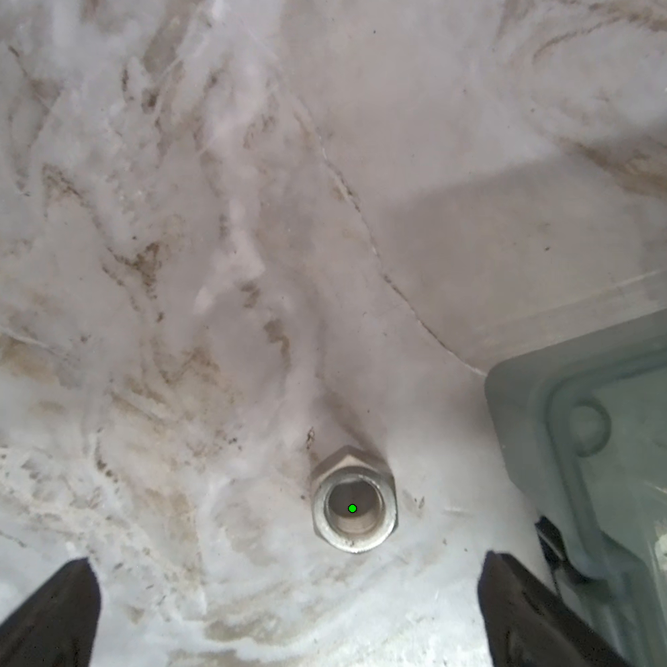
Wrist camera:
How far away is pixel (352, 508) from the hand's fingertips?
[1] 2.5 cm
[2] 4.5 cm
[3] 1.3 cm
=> 2
